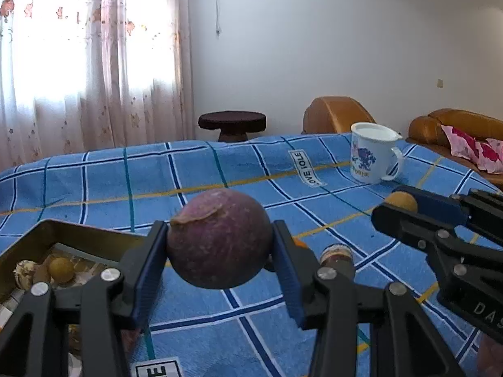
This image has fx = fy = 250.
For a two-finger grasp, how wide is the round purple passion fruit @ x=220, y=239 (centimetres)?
4.5 centimetres
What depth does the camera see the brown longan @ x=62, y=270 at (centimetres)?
19.6 centimetres
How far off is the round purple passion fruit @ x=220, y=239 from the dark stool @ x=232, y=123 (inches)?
79.3 inches
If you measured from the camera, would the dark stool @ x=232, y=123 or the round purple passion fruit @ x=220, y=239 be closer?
the round purple passion fruit
